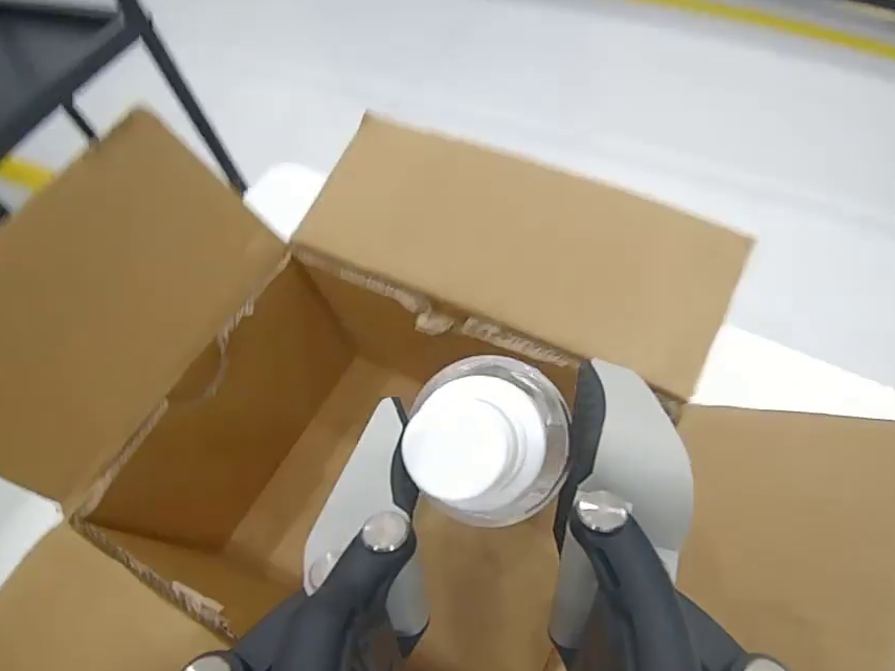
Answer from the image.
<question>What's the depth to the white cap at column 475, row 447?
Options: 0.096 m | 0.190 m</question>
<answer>0.096 m</answer>
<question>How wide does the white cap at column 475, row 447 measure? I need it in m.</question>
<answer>0.027 m</answer>
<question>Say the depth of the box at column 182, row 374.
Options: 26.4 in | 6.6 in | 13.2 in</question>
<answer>13.2 in</answer>
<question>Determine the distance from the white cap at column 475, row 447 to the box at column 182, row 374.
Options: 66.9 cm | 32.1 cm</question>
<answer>32.1 cm</answer>
